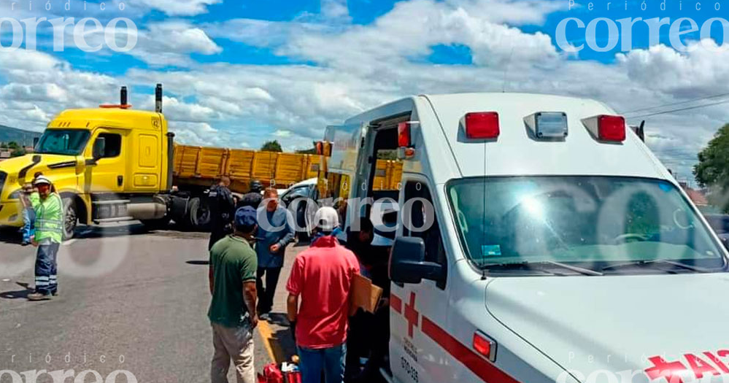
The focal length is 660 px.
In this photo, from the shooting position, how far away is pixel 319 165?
8.85 m

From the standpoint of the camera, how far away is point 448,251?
3881 mm

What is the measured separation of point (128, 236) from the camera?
1877 cm

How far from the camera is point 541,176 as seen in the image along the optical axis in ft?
13.8

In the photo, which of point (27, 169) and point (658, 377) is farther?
point (27, 169)

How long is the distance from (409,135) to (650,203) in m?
1.66

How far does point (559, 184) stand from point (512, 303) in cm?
124

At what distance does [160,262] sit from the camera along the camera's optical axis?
13.6 meters

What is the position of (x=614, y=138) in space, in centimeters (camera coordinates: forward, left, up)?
(448, -169, 36)

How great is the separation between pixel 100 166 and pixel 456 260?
633 inches

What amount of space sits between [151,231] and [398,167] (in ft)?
50.0

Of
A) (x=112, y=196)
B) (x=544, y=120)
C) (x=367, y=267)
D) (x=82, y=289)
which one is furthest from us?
(x=112, y=196)

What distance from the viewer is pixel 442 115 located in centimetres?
462

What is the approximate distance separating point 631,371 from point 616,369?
0.06 meters

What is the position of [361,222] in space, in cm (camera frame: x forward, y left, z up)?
(620, 3, -29)

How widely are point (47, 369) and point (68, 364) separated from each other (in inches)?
8.8

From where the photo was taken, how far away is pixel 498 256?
3791 mm

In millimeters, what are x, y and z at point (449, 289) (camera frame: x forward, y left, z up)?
(3755, -484, -560)

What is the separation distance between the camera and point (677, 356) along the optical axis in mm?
2581

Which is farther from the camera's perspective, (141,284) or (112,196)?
(112,196)

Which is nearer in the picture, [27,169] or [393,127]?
[393,127]

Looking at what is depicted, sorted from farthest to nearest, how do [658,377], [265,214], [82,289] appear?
1. [82,289]
2. [265,214]
3. [658,377]

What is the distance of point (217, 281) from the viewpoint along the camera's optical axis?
16.4 feet
